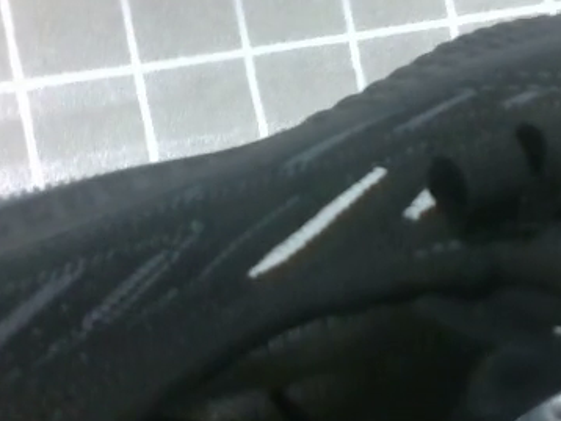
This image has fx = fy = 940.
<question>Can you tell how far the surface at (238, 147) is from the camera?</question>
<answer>329 mm</answer>
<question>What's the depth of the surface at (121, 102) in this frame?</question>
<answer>327 mm</answer>
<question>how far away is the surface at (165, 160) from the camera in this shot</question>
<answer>328 mm</answer>
